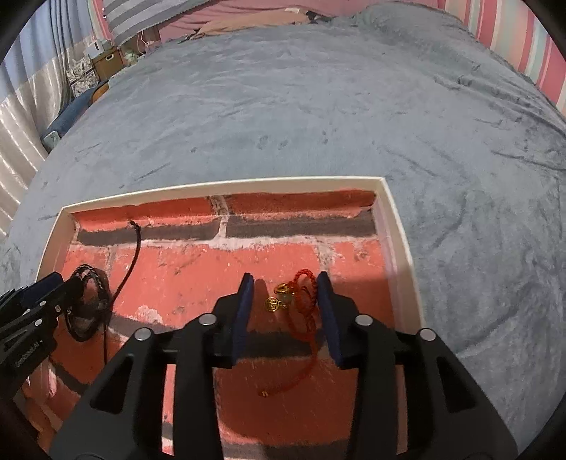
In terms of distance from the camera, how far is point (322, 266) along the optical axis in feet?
0.466

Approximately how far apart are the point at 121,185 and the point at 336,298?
261 millimetres

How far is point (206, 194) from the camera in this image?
15.4 centimetres

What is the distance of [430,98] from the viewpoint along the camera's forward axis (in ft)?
0.888

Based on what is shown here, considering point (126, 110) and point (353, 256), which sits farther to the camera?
point (126, 110)

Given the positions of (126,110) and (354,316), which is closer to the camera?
(354,316)

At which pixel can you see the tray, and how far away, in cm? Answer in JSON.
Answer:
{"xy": [400, 248], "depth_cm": 11.6}

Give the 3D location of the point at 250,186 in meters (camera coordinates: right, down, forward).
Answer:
(-0.022, -0.027, 0.149)

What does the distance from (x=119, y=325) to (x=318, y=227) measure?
0.577 ft

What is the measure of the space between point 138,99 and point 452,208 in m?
0.603

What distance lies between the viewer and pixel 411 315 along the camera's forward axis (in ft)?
0.321

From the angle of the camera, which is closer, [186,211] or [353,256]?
[353,256]

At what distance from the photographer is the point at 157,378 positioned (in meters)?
0.053

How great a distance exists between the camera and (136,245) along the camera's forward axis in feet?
0.523

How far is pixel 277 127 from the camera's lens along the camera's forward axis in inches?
8.91

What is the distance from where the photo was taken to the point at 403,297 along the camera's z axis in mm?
108

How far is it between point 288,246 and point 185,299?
0.268 feet

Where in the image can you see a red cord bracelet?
(305,301)

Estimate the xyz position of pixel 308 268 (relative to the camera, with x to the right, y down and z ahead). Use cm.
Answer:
(1.7, 2.9, 14.2)
